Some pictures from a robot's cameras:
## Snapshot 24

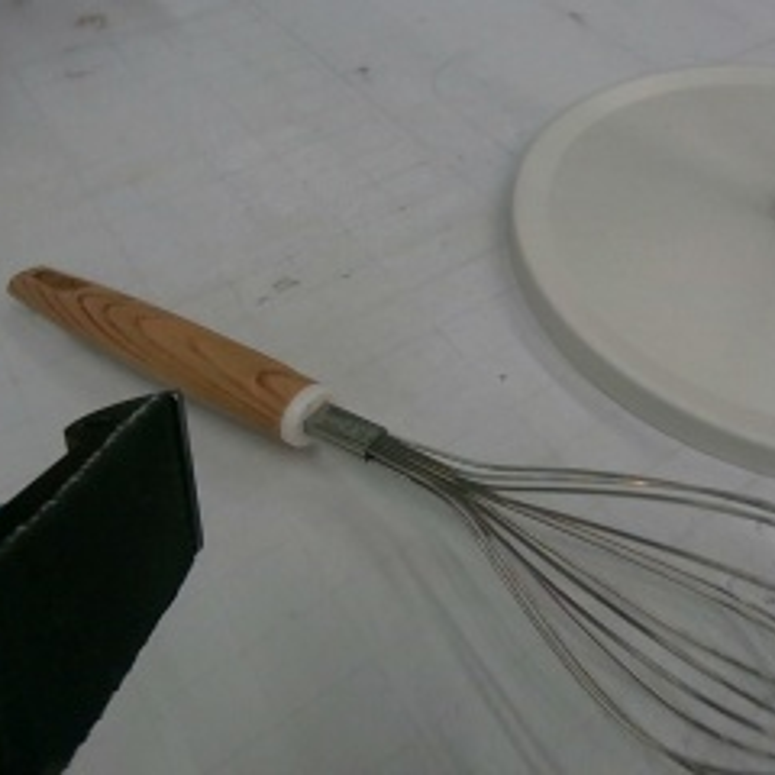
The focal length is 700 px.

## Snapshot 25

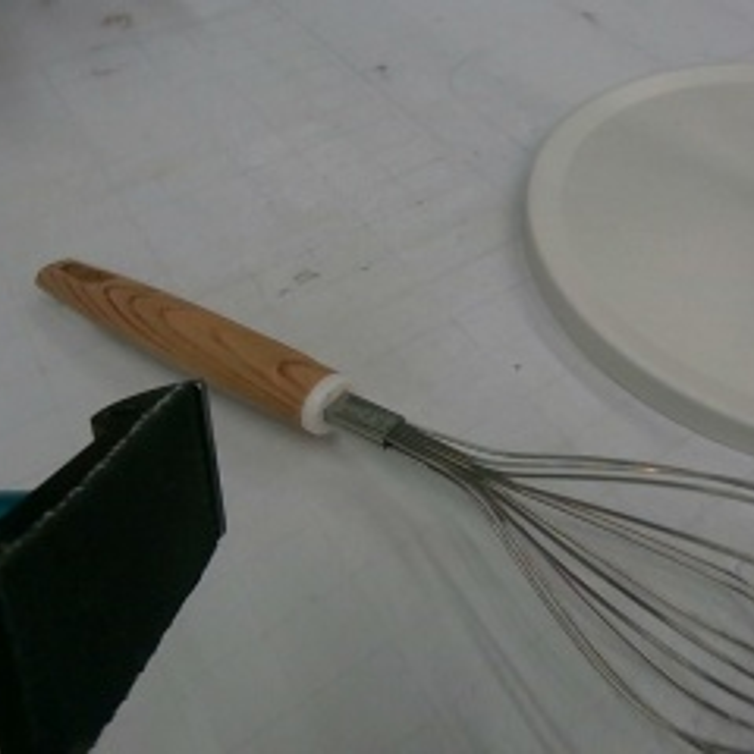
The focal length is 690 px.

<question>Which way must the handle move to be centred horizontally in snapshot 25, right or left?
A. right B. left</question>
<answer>A. right</answer>
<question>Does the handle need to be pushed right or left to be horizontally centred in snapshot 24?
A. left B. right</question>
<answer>B. right</answer>
